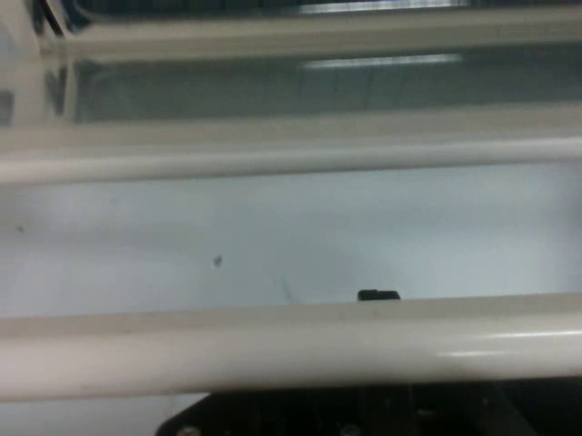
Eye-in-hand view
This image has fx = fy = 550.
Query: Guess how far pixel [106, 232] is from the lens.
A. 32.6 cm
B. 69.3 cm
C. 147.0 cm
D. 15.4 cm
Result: A.
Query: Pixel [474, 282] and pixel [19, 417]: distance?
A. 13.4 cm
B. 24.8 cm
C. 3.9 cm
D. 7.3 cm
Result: B.
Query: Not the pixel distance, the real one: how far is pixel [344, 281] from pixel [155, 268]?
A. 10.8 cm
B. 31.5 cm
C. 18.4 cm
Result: A.
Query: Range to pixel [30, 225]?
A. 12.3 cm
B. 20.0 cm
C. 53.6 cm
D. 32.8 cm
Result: D.
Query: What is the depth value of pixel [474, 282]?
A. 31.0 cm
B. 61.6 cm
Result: A.
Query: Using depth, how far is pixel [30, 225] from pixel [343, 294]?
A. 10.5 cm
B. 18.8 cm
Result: B.
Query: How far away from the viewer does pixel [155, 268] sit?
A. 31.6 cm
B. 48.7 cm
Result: A.
